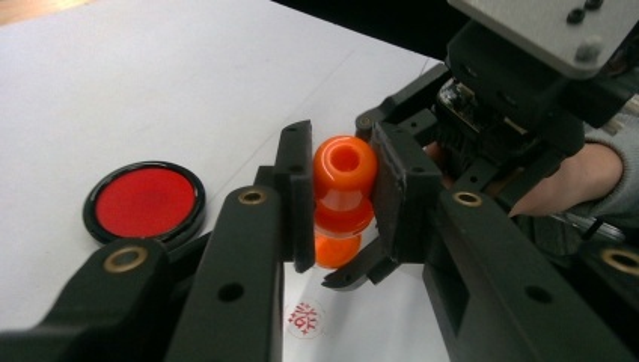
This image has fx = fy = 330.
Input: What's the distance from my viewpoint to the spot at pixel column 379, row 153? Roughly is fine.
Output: Depth: 0.10 meters.
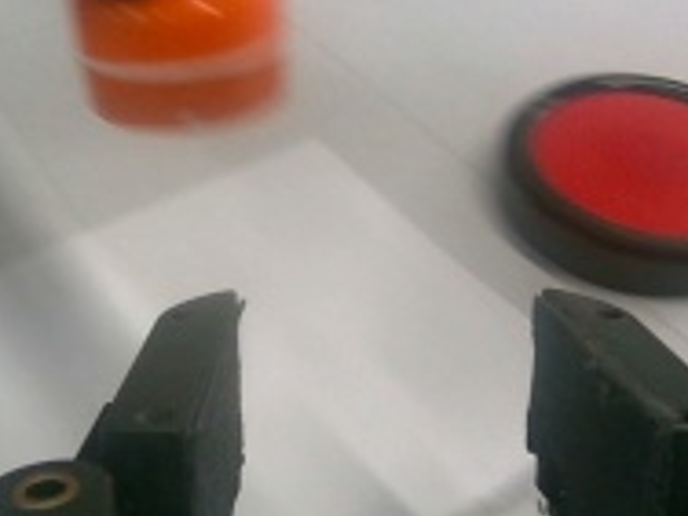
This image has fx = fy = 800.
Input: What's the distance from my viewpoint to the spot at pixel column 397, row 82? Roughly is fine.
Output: Depth: 0.23 meters.
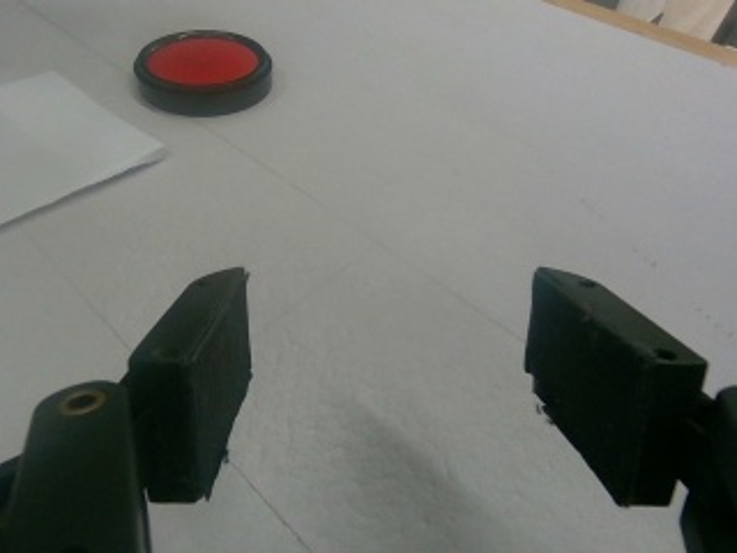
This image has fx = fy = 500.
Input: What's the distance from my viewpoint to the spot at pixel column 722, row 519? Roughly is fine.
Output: Depth: 0.06 meters.
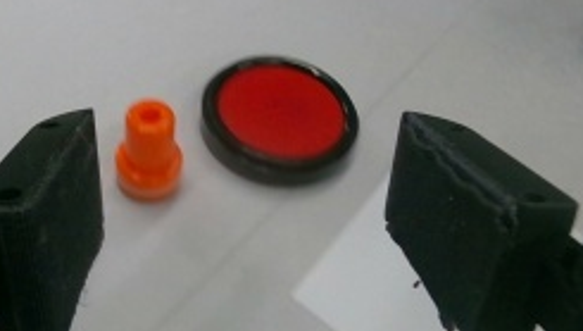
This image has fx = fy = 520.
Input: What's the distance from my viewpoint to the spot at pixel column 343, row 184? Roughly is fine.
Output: Depth: 0.22 meters.
